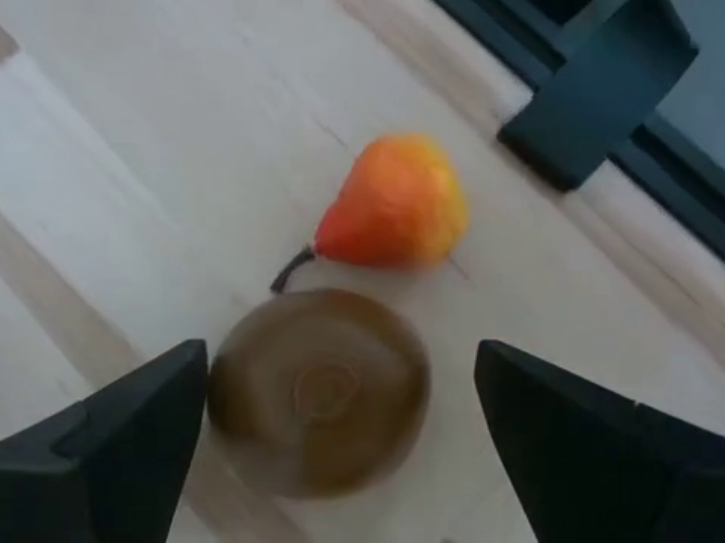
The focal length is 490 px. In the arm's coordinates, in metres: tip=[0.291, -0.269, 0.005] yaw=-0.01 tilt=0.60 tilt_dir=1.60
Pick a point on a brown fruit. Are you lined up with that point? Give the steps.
Brown fruit: at (321, 387)
Going straight down, the gripper lands at: (351, 361)
Offset right in the picture ≈ -0.007 m
Offset up in the picture ≈ -0.006 m
Picture right, in the arm's axes = (cos(yaw), sin(yaw)) = (cos(-0.01), sin(-0.01)) = (1.000, -0.010)
Picture up, in the arm's axes = (-sin(yaw), cos(yaw)) = (0.010, 1.000)
Move = offset right × picture right + offset up × picture up = -0.007 × (1.000, -0.010) + (-0.006) × (0.010, 1.000) = (-0.007, -0.006) m
Goal = tip + move = (0.291, -0.269) + (-0.007, -0.006) = (0.284, -0.275) m
Distance to move = √((-0.007)² + (-0.006)²) = 0.009 m
Lined up (within 0.02 m)? 0.009 < 0.02, so yes
